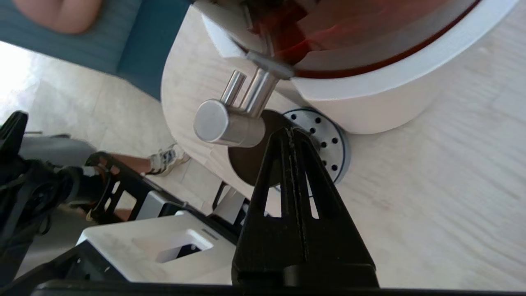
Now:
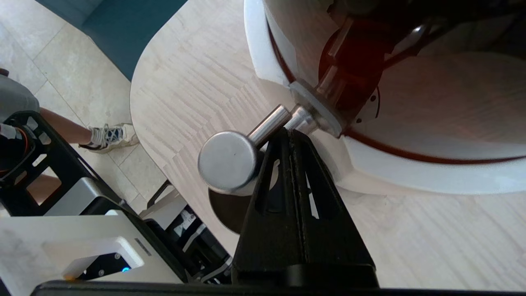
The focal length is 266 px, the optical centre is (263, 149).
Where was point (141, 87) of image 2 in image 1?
[170, 104]
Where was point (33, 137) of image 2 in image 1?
[107, 171]
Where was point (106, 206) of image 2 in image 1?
[173, 209]
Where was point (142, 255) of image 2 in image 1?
[210, 240]
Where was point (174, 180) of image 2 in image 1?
[216, 171]
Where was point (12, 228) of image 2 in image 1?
[109, 232]
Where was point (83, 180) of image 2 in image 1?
[150, 193]
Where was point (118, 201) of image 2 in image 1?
[182, 204]
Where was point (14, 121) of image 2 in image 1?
[91, 162]
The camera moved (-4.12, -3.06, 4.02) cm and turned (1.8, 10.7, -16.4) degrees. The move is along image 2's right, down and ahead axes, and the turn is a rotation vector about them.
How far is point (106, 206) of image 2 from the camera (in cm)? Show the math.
Match in image 1: (173, 209)
Lens distortion: small
Without the rotation = (173, 209) rotated by (-1.8, -10.7, 16.4) degrees = (96, 185)
Shift in y = 185 − 206 = -21 px
Pixels from centre = 185 − 149 = 36 px
Depth = (focal length × move down − pixels from centre × move ahead) / shift = (266 × (-3.06) − 36 × 4.02) / (-21) = (-813.96 − 144.72) / (-21) = -958.68 / (-21) = 45.7 cm
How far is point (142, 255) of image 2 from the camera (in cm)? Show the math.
Match in image 1: (210, 240)
Lens distortion: small
Without the rotation = (210, 240) rotated by (-1.8, -10.7, 16.4) degrees = (128, 228)
Shift in y = 228 − 255 = -27 px
Pixels from centre = 228 − 149 = 79 px
Depth = (focal length × move down − pixels from centre × move ahead) / shift = (266 × (-3.06) − 79 × 4.02) / (-27) = (-813.96 − 317.58) / (-27) = -1131.54 / (-27) = 41.9 cm
